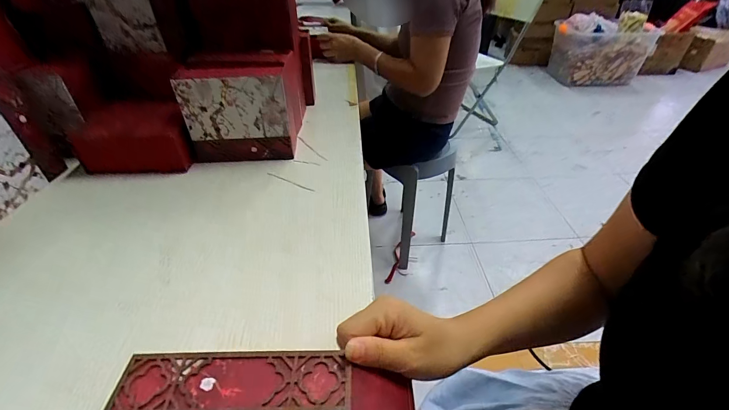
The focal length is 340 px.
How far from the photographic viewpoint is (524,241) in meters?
1.403

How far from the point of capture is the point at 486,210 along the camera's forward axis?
1552 mm

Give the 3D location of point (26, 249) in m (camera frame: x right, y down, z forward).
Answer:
(-0.383, 0.051, 0.388)

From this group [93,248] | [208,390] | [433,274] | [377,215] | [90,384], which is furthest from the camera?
[377,215]

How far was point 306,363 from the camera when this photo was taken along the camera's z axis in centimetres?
22.6

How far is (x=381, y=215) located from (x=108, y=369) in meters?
1.260

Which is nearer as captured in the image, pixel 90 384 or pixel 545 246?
pixel 90 384

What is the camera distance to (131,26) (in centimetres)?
53.0

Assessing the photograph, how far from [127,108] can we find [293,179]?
0.272 m

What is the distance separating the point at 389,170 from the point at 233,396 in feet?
3.113

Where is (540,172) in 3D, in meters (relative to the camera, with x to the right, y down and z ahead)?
(0.914, -0.167, 1.778)

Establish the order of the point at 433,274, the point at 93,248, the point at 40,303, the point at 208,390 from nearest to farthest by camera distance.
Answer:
the point at 208,390 < the point at 40,303 < the point at 93,248 < the point at 433,274

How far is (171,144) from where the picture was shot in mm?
494

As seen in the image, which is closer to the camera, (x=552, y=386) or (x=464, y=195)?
(x=552, y=386)

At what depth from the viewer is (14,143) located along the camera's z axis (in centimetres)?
44.4

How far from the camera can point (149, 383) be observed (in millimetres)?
217

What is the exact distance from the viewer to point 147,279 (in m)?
0.359

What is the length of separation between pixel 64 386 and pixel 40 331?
70mm

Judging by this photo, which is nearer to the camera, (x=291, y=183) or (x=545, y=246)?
(x=291, y=183)

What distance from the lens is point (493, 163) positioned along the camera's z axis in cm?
183.5

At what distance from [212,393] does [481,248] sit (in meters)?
1.308

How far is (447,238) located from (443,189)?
0.952ft

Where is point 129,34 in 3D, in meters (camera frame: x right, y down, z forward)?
(-0.369, -0.268, 0.538)
